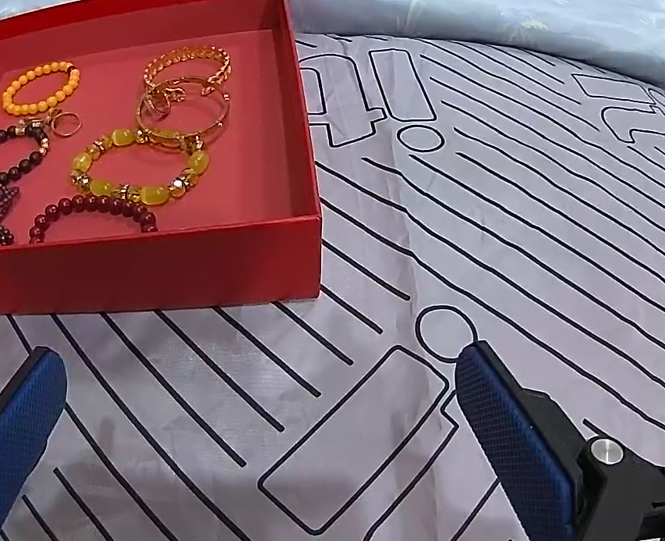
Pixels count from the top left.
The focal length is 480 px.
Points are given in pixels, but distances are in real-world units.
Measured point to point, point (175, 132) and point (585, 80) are 12 inches apart.
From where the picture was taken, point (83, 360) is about 7 inches away.
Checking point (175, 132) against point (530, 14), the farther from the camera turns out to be point (530, 14).
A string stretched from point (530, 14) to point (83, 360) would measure 14 inches.
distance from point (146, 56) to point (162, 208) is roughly 6 inches
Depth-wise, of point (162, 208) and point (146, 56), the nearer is point (162, 208).
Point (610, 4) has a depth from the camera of 13 inches.
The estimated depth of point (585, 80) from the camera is 12 inches.
